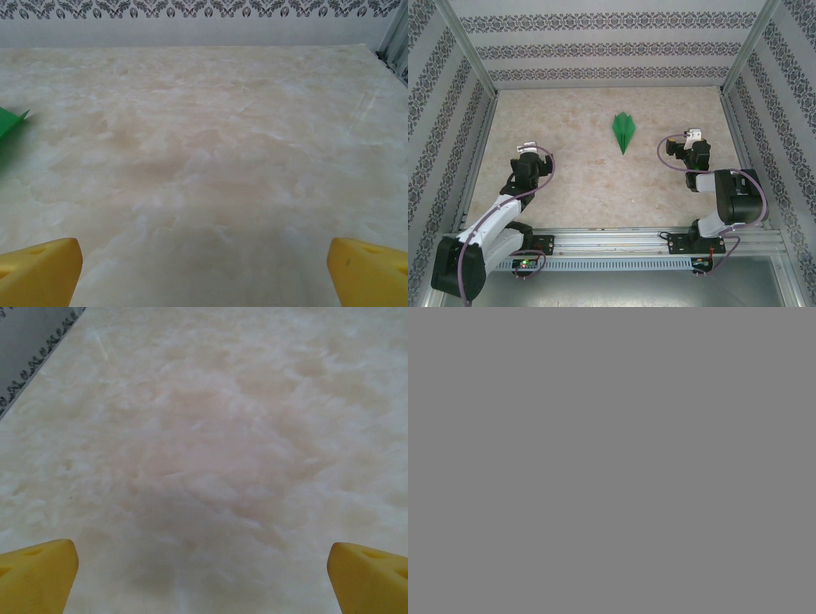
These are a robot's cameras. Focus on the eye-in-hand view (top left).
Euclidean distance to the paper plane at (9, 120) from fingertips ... 27.5cm.
